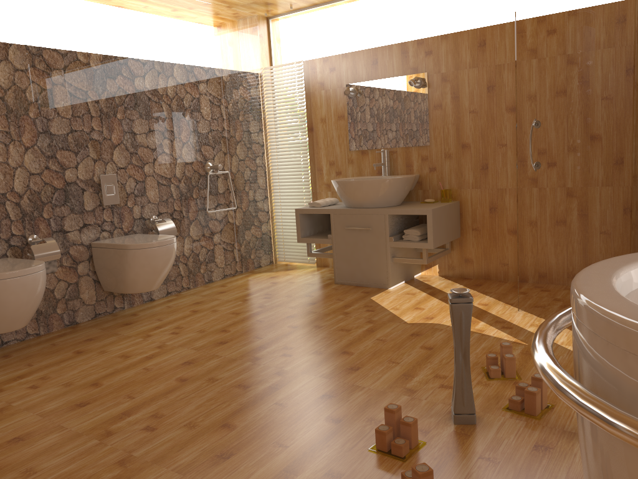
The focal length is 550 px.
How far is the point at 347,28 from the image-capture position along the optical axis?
449 cm

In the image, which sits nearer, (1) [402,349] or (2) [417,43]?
(1) [402,349]

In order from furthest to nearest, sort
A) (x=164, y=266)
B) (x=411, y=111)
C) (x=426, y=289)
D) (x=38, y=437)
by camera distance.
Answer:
(x=411, y=111), (x=426, y=289), (x=164, y=266), (x=38, y=437)

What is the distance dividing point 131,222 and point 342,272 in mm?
1547

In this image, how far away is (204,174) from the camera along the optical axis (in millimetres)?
4362

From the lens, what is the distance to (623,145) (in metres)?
3.16

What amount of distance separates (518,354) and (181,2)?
339cm

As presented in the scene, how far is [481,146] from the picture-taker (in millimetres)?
3874

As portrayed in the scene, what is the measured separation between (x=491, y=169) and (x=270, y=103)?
2.06 m

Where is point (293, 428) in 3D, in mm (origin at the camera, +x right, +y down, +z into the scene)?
(-94, 685, 2003)

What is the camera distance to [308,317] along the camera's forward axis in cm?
337

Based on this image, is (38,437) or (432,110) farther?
(432,110)

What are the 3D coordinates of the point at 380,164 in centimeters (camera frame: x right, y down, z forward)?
(46, -57, 418)

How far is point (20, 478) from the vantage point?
5.90 ft

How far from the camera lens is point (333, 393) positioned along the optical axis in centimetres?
228

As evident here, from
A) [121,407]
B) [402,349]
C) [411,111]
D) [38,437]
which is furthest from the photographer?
[411,111]

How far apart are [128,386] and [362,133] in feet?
8.89

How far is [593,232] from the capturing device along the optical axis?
3185mm

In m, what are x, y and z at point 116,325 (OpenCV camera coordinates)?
(-1.26, 0.54, 3.46)

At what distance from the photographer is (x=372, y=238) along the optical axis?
12.9ft

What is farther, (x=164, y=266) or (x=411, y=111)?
(x=411, y=111)

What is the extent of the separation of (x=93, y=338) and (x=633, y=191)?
2891 millimetres

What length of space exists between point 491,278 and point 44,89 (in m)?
3.19
